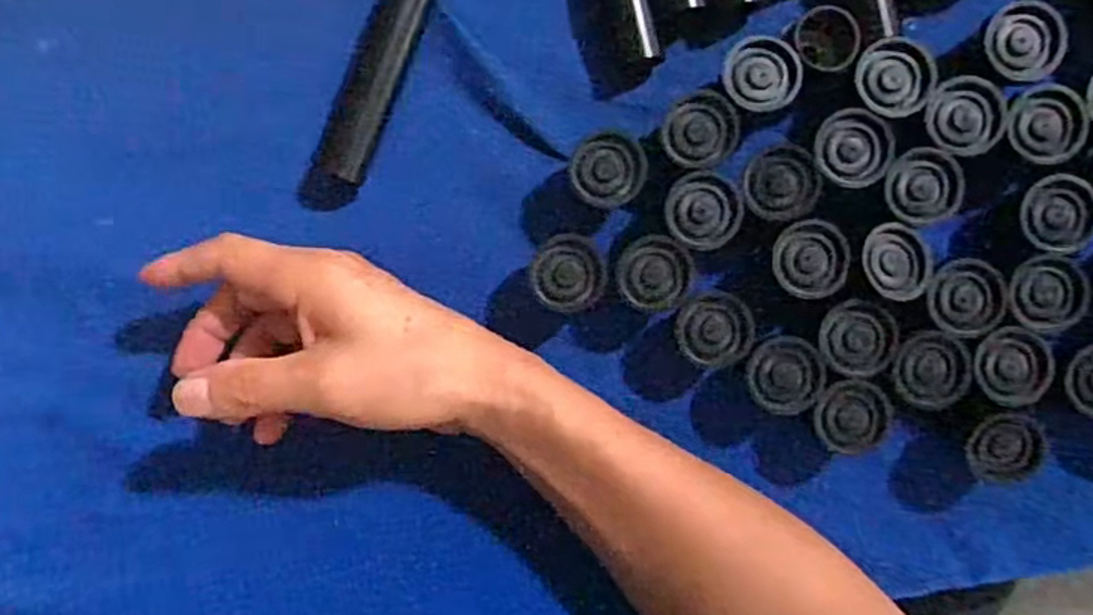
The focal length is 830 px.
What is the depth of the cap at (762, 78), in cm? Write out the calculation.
Edges: (721, 74), (803, 74)
Actual span ≈ 3.7 cm
Apparent span = 803 - 721 = 82 px
Depth = focal length × actual span / apparent span = 830 × 3.7 / 82 = 37.5 cm
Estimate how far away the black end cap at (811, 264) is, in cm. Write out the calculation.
Edges: (811, 219), (811, 299)
Actual span ≈ 3.6 cm
Apparent span = 299 - 219 = 80 px
Depth = focal length × actual span / apparent span = 830 × 3.6 / 80 = 37.4 cm
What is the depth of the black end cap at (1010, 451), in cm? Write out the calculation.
Edges: (964, 447), (1046, 447)
Actual span ≈ 3.8 cm
Apparent span = 1046 - 964 = 82 px
Depth = focal length × actual span / apparent span = 830 × 3.8 / 82 = 38.5 cm
